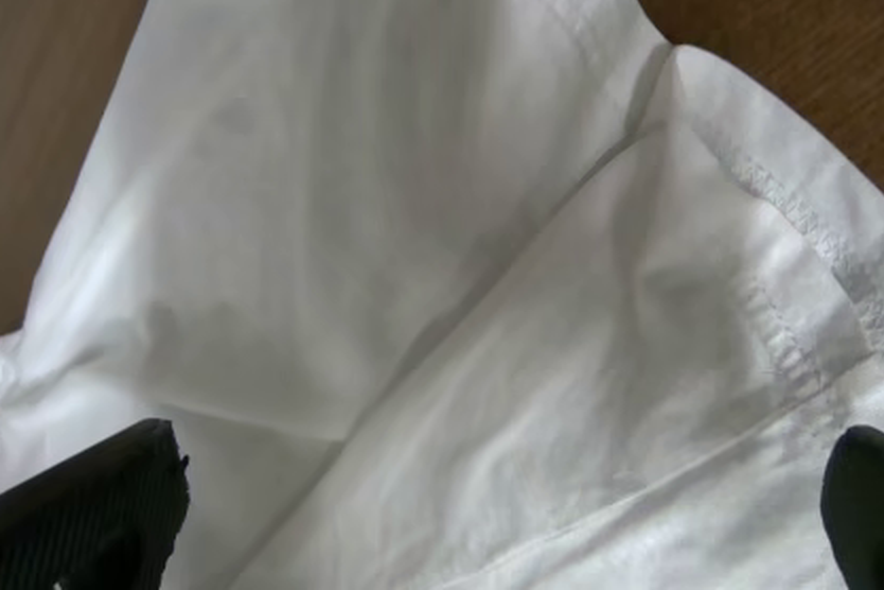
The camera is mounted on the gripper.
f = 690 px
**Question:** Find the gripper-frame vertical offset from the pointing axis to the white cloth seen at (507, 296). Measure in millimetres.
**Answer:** Down by 35mm.

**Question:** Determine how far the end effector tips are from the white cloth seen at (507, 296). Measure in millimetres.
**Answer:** Approximately 105mm.

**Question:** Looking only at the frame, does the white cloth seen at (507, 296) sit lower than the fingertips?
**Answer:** No.

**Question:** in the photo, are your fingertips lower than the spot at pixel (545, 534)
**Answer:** No.

